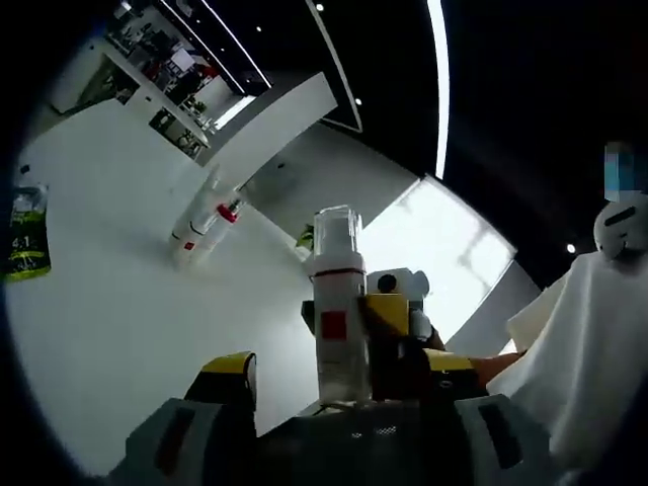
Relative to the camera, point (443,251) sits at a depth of 247.1 cm.
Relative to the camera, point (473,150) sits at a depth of 189.0 cm.
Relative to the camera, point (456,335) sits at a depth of 211.7 cm.
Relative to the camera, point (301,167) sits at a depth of 337.4 cm.
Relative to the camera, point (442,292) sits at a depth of 233.7 cm.
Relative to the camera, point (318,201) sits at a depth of 309.7 cm.
